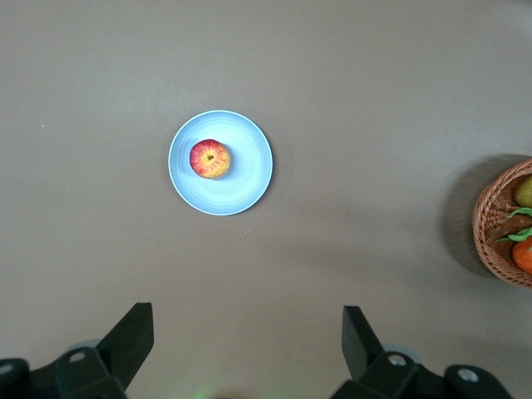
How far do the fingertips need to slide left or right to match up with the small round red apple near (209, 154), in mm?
To be in line with the small round red apple near (209, 154), the fingertips should slide 95 millimeters to the left.

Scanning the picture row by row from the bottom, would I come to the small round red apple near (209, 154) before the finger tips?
No.

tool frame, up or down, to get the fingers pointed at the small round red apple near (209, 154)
For pointing at the small round red apple near (209, 154), the required vertical shift in the gripper frame is up.

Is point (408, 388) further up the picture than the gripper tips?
No.

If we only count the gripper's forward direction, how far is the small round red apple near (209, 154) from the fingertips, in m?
The approach depth from the fingertips to the small round red apple near (209, 154) is about 0.423 meters.

